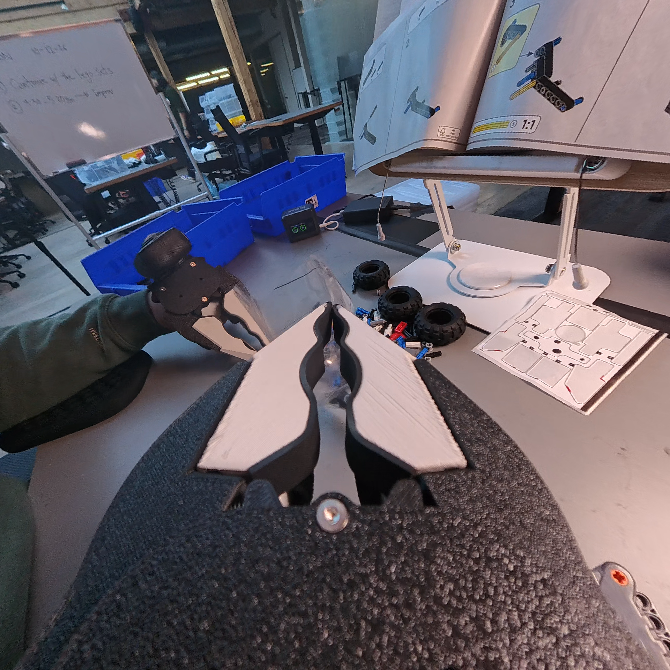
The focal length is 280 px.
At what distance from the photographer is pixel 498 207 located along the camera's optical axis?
197.4cm

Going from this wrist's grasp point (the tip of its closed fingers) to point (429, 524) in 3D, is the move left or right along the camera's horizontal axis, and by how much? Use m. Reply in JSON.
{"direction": "right", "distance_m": 0.017}

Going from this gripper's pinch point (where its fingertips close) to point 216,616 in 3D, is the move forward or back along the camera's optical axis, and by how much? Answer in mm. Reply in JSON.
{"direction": "back", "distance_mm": 112}

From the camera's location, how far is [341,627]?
0.130 feet

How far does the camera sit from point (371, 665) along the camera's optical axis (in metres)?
0.037

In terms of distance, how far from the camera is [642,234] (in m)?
1.420

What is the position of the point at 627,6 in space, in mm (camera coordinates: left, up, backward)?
(-169, 190, -162)

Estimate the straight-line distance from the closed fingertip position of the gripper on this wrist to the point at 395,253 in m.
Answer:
0.382

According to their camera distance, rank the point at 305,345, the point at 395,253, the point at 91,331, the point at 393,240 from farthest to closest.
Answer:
the point at 393,240, the point at 395,253, the point at 91,331, the point at 305,345

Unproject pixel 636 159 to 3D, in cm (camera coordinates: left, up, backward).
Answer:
(-18.4, 10.7, -17.1)

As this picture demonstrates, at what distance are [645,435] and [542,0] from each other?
0.312 metres

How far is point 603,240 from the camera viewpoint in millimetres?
383

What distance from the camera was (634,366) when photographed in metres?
0.242

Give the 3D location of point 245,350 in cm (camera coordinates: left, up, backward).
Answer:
(10.7, -1.9, -33.7)

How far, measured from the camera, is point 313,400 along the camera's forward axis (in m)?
0.082

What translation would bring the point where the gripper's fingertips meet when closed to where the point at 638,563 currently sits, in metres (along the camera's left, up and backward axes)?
(-0.175, -0.147, -0.010)

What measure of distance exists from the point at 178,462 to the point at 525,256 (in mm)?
465

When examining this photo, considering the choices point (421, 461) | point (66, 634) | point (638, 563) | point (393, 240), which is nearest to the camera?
point (66, 634)

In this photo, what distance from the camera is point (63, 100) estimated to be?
5.575 ft

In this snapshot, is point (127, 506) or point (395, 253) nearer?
point (127, 506)

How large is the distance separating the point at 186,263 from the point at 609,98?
0.379m

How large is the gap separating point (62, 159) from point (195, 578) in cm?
273.0

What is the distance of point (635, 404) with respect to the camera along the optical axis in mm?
224

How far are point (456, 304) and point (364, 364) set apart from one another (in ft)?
0.990

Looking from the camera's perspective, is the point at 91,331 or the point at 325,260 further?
the point at 325,260

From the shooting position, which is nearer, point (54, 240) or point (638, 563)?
point (638, 563)

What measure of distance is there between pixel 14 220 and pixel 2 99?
3354 mm
